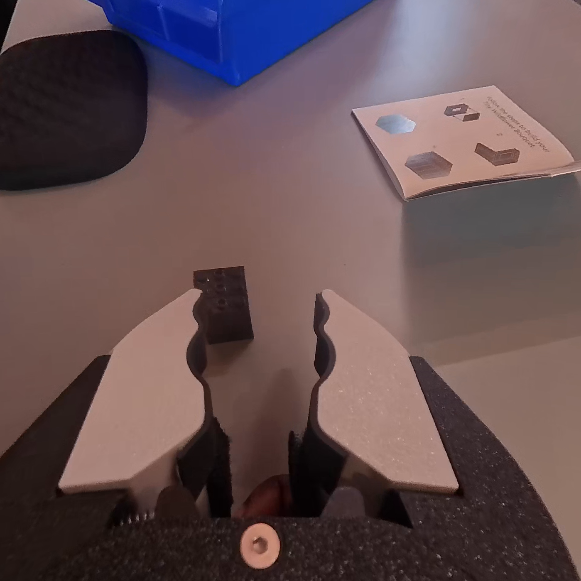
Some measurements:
Is the spot at pixel <518, 493> located more distant from the camera compared to the spot at pixel <393, 64>?
[a] Yes
[b] No
b
Which is closer: the spot at pixel <211, 130>, the spot at pixel <551, 492>?
[a] the spot at pixel <211, 130>
[b] the spot at pixel <551, 492>
b
What depth does the camera see the spot at pixel <113, 177> at?
[a] 45 centimeters
[b] 23 centimeters
b
Work out how far the spot at pixel <15, 378> is from the camera's viewpoint.
[a] 16 centimeters
[b] 38 centimeters
[c] 24 centimeters
[d] 60 centimeters
a
How far off is the spot at pixel <341, 394> from whoever took this picture?
[a] 8 centimeters
[b] 4 centimeters
a
